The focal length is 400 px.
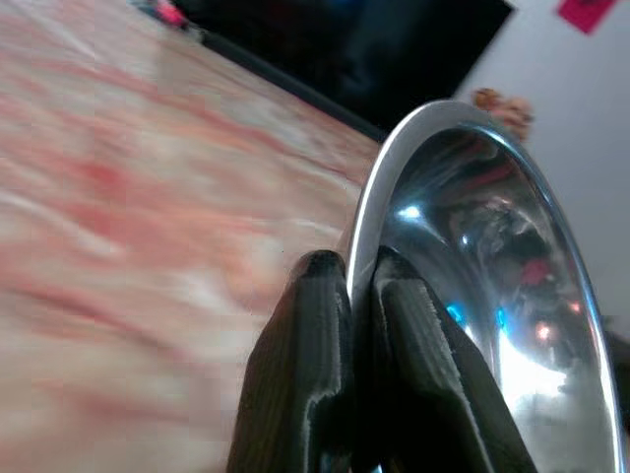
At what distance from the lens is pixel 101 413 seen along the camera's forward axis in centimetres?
15.3

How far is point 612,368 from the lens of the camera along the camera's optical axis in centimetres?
17.4

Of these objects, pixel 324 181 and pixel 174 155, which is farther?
pixel 324 181

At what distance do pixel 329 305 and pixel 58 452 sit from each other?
130 mm

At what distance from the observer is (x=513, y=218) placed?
0.174m

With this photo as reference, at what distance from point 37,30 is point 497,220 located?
0.464m

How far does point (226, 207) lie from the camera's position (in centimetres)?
32.1

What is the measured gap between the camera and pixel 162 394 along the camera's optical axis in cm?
17.2

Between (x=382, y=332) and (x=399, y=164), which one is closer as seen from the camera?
(x=382, y=332)

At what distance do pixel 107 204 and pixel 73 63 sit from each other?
0.714 ft

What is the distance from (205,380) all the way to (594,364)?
0.175m

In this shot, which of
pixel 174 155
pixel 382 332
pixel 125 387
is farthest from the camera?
pixel 174 155

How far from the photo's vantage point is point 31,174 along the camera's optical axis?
23.4 centimetres

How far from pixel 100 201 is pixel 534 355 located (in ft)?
0.832

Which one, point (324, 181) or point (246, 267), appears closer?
point (246, 267)

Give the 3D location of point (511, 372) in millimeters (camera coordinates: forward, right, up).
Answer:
(179, 86, -62)

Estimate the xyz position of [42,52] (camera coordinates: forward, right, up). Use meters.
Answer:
(0.362, -0.251, 0.166)

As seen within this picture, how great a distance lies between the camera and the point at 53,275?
0.624ft

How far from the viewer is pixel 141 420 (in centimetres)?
15.8

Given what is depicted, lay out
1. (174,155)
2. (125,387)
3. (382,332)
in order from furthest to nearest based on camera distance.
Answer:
(174,155) → (125,387) → (382,332)

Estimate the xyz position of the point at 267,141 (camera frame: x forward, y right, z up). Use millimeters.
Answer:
(498, -65, 117)

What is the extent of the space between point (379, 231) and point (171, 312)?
15.8 centimetres

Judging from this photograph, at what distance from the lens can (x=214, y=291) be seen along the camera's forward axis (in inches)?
9.40
